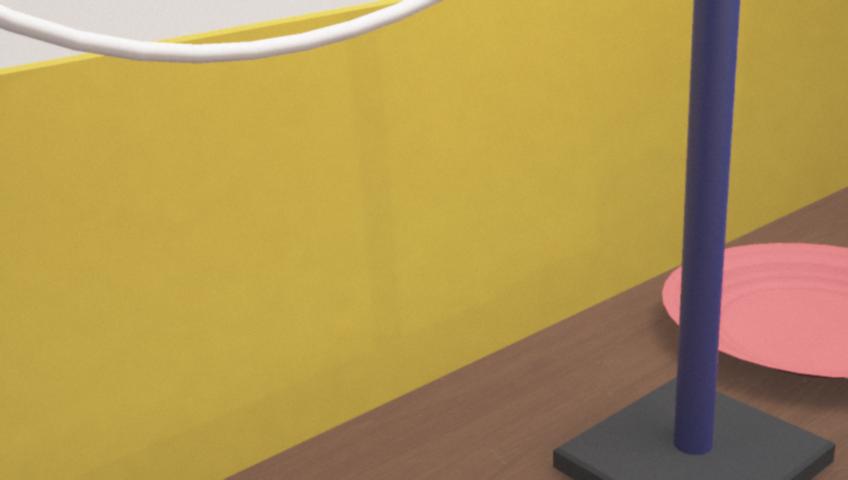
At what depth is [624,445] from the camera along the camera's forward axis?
51.5 cm

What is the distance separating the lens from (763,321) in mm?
655

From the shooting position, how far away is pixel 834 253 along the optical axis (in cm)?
70.7

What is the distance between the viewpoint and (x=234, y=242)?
703 millimetres

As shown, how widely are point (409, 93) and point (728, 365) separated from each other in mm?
325

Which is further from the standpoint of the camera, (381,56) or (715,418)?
(381,56)

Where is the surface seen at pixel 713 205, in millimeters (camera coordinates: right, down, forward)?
(136, -16, 449)

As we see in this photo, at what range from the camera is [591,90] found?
2.954ft

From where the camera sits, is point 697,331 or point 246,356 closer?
point 697,331

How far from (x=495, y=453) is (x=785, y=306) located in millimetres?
262

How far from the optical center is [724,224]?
45.6cm

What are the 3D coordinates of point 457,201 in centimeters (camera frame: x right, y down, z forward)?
(2.9, -3.4, 83.1)

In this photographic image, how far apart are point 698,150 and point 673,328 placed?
24.8cm

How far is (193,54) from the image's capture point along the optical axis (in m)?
0.269

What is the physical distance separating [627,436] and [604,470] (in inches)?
1.34

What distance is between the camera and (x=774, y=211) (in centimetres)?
116.4

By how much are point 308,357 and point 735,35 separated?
1.513 feet

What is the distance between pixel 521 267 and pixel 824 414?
1.262 ft

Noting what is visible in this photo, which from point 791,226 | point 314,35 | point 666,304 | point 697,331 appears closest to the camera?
point 314,35

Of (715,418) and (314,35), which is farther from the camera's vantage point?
(715,418)

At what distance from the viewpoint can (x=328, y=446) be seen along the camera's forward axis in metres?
0.557

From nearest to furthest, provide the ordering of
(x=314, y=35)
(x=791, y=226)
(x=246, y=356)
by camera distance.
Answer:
(x=314, y=35), (x=246, y=356), (x=791, y=226)

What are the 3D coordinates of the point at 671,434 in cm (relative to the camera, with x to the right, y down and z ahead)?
(13.5, 10.6, 52.1)
